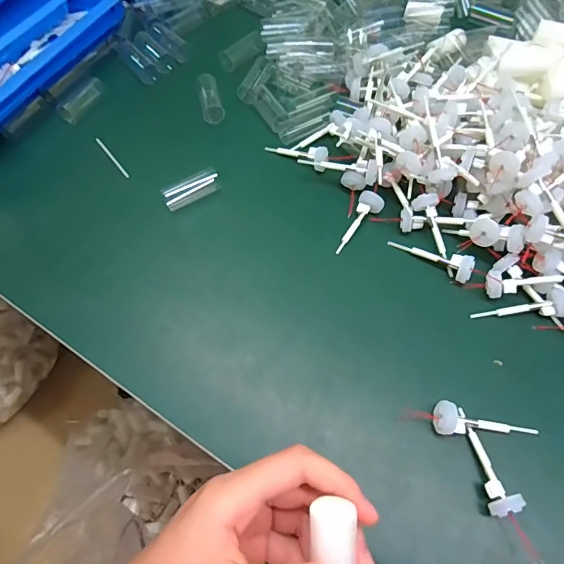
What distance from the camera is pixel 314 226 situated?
1.233ft

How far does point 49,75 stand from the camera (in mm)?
436

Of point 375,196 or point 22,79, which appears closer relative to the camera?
point 375,196

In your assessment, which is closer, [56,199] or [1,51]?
[56,199]

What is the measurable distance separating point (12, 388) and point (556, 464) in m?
1.02

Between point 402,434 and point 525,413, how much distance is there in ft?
0.28

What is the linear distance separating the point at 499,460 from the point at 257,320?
18.7 cm

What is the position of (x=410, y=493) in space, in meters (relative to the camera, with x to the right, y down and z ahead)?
(0.080, 0.132, 0.277)

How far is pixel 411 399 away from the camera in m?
0.30

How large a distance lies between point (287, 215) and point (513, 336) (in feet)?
0.66

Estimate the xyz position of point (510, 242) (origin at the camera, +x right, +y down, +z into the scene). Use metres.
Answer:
(0.168, -0.029, 0.326)

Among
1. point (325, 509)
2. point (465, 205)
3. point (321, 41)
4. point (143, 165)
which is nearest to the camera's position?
point (325, 509)

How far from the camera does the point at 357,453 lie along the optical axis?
0.939 feet

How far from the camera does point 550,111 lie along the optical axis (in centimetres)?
35.1

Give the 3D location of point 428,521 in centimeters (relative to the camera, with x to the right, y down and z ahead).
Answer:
(8.9, 14.6, 26.9)

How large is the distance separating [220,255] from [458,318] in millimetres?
195

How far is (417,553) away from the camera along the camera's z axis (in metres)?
0.26

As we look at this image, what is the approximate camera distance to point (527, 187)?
0.31 m

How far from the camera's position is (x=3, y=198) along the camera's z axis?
388 millimetres

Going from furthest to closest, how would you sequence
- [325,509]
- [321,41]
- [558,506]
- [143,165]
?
[321,41]
[143,165]
[558,506]
[325,509]

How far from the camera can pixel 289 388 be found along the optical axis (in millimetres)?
311

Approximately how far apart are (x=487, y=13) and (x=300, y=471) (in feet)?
1.77

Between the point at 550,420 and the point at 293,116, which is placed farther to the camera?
the point at 293,116
